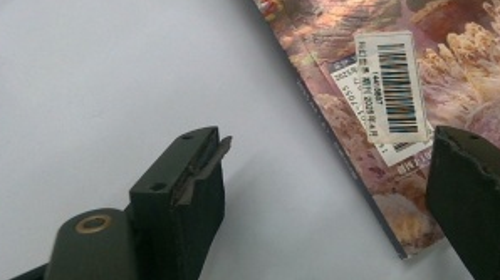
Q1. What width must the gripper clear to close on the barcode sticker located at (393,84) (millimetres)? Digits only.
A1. 17

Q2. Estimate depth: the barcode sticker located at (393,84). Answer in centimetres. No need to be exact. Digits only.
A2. 11

